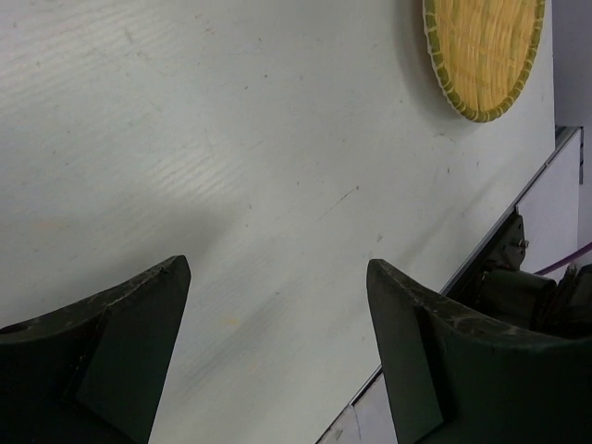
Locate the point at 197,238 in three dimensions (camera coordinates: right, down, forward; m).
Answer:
(-0.046, 0.006, 0.184)

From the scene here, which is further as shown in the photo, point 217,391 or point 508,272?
point 508,272

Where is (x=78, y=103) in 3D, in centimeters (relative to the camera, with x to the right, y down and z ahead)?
(-8.3, -4.8, 14.1)

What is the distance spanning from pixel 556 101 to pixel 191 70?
519 millimetres

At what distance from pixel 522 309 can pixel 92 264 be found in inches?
14.19

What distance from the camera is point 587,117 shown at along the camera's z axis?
1.555ft

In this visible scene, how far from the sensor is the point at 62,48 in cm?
13.5

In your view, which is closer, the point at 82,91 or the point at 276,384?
the point at 82,91

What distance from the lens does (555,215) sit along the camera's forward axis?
50.5cm

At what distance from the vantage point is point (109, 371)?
0.088 metres

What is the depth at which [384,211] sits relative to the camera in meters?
0.272

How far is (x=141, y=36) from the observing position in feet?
0.493

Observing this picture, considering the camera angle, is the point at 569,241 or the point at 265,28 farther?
the point at 569,241

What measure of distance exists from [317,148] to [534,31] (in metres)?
0.259

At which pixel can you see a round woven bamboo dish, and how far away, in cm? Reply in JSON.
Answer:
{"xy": [487, 55], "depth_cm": 30.1}

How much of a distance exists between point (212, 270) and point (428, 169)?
0.200 meters

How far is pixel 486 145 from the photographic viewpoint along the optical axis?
13.73 inches

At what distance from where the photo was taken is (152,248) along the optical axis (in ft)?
0.559
